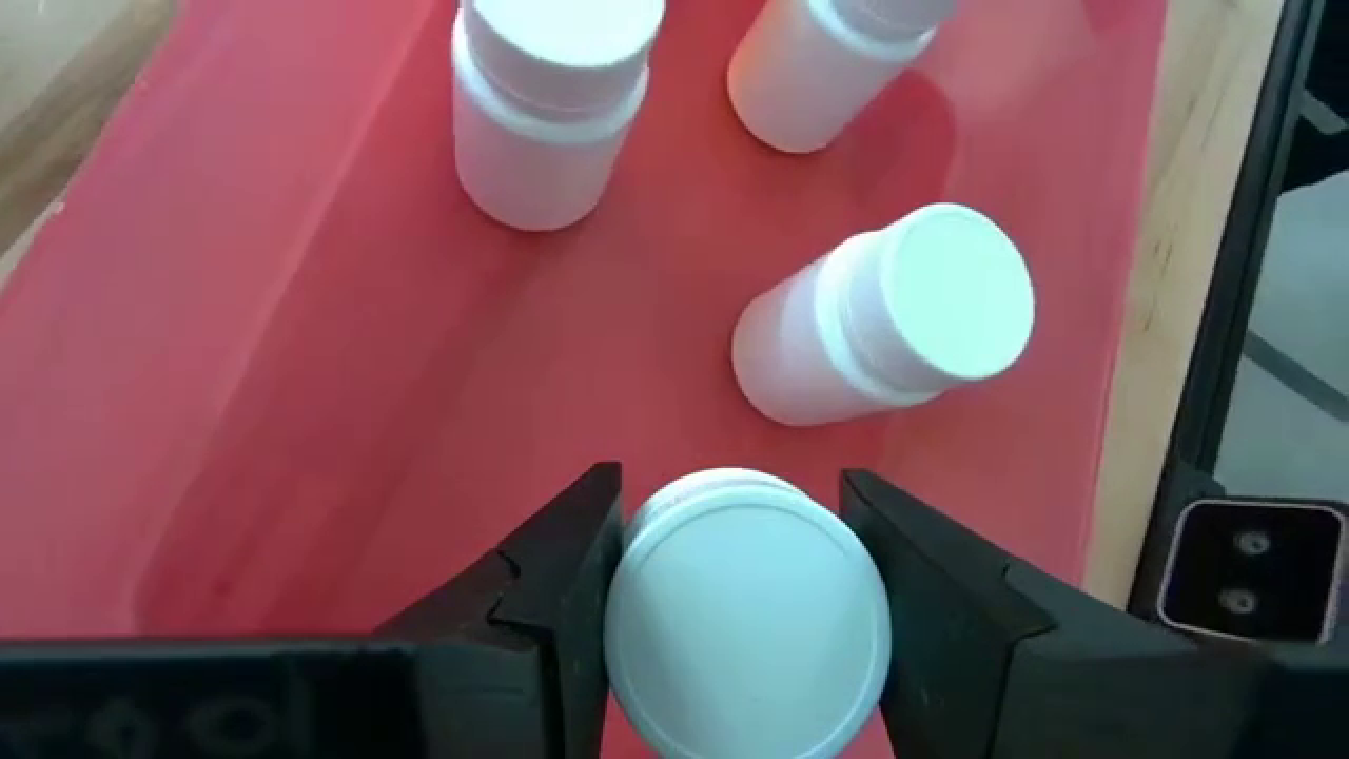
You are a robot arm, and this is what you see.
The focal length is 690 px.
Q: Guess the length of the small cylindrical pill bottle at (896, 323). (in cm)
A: About 7.6 centimeters
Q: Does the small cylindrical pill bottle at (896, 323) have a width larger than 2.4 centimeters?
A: Yes
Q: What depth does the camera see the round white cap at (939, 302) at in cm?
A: About 12.8 centimeters
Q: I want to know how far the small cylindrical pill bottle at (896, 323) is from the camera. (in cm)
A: About 12.5 centimeters
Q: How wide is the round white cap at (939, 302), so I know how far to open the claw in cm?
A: About 3.7 centimeters
